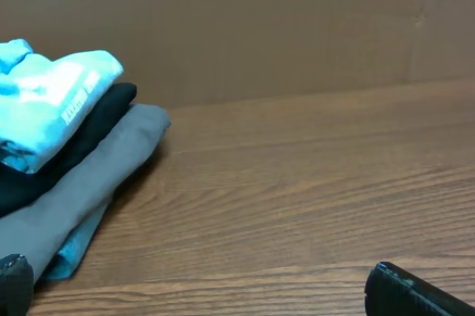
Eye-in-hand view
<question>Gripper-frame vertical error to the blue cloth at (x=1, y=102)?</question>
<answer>3.0 cm down</answer>
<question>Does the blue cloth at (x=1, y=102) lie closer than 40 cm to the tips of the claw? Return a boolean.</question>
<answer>true</answer>
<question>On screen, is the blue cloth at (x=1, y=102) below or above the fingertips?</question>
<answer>above</answer>
